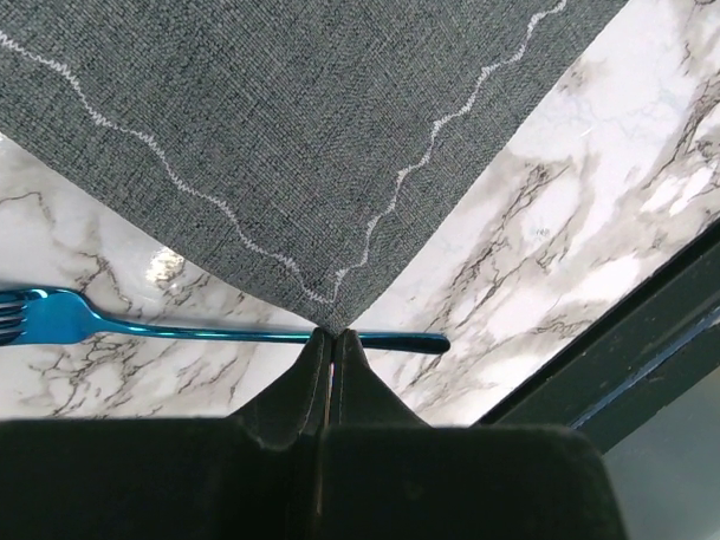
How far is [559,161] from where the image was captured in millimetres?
200

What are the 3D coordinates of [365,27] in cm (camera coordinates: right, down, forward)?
(0.2, -7.2, 13.8)

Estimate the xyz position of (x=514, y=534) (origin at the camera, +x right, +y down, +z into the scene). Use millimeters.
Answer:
(10, 16, 28)

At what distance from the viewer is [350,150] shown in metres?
0.153

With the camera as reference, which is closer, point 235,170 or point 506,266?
point 235,170

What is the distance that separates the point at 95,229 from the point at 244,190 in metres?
0.053

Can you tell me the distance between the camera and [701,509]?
509mm

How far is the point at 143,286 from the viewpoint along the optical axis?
0.168 meters

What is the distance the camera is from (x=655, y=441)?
37.5 centimetres

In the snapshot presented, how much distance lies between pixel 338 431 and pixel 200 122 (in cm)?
12.2

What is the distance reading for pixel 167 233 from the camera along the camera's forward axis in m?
0.145

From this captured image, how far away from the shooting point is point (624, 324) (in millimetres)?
282

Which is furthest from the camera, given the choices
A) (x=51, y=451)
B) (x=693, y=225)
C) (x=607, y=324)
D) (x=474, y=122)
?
(x=607, y=324)

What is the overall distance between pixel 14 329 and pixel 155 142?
3.45 inches

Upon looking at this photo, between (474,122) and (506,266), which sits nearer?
(474,122)

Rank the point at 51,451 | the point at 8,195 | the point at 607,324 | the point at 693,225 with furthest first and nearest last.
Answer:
the point at 607,324
the point at 693,225
the point at 8,195
the point at 51,451

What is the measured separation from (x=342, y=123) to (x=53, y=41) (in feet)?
0.259

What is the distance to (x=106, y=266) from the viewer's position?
0.160 meters

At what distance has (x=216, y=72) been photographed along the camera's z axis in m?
0.130

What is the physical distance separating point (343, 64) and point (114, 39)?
0.062m

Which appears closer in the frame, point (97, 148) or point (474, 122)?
point (97, 148)

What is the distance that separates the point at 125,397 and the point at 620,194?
0.243 metres

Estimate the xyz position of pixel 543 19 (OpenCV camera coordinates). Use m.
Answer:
(0.062, -0.085, 0.158)
